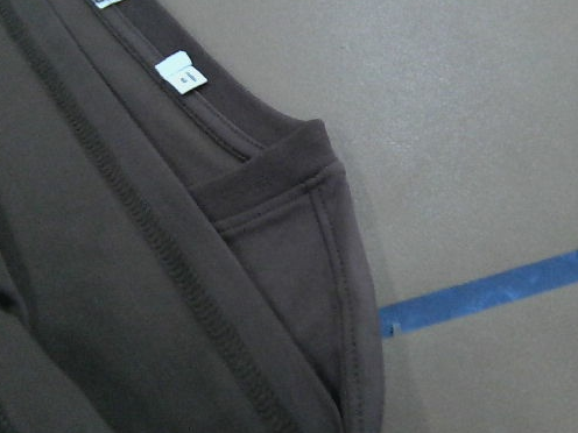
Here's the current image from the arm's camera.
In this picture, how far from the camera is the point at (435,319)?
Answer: From the lens, the point at (435,319) is about 17.2 cm away.
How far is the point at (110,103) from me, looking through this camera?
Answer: Measured from the camera, the point at (110,103) is 21.6 cm away.
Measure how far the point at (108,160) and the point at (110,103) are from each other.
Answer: The distance of the point at (108,160) from the point at (110,103) is about 2.6 cm.
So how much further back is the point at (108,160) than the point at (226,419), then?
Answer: The distance from the camera to the point at (108,160) exceeds that to the point at (226,419) by 3.9 cm.
